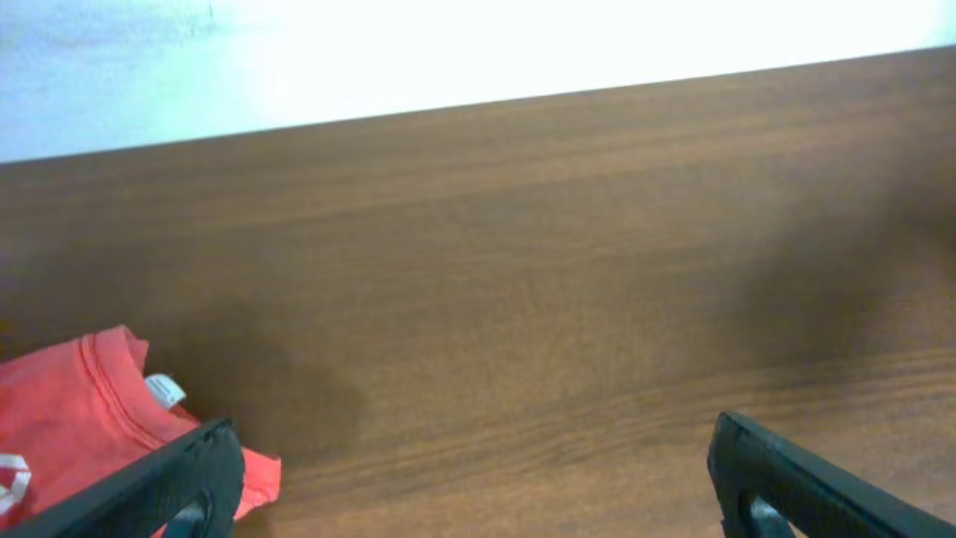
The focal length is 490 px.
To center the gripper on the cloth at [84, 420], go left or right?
left

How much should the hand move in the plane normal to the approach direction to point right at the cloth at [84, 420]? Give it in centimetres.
left by 23.3, down by 13.2

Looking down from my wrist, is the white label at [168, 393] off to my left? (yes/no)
yes

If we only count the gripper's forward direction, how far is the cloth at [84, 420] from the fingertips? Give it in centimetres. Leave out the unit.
14.4

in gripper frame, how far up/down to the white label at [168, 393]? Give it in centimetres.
down by 12.9

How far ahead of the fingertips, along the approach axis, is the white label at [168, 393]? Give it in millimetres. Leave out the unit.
165

